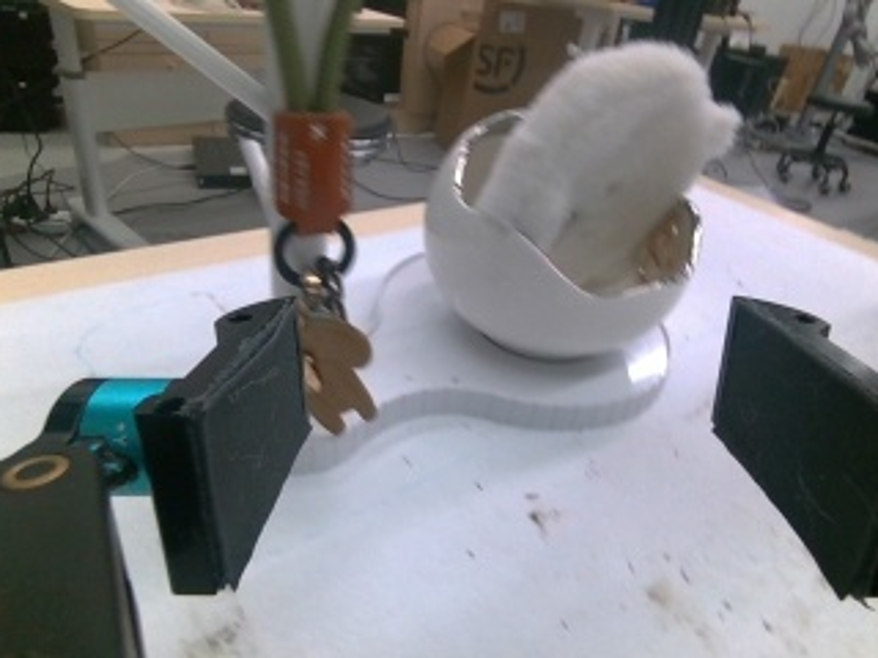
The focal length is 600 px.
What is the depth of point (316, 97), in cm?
17.5
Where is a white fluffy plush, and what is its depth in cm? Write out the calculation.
Location: (621, 130)
Opposite edges: (541, 247), (684, 53)
Size in pixels = sqrt((684 - 541)^2 + (247 - 53)^2) = 241 px
Physical size: about 9.4 cm
Distance = focal length * physical size / size in pixels = 600 * 9.4 / 241 = 23.4 cm
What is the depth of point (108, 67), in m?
1.528
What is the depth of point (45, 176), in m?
1.755
